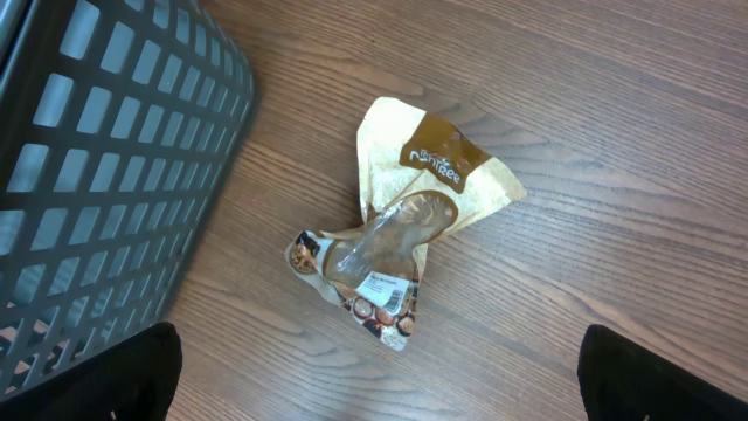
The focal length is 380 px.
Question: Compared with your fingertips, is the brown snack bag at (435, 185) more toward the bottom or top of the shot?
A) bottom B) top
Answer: B

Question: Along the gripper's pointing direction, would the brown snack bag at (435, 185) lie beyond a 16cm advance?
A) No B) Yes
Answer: B

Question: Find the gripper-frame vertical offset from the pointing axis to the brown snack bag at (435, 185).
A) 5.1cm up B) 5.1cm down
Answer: B

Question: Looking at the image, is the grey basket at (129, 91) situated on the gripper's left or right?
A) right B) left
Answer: B

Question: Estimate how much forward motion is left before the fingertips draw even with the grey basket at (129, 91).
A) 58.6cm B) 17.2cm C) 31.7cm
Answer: B

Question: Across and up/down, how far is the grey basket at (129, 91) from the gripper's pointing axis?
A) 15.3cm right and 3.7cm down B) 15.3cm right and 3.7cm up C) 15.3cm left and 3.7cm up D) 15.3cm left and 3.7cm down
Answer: C

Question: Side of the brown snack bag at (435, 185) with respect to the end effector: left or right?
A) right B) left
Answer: A

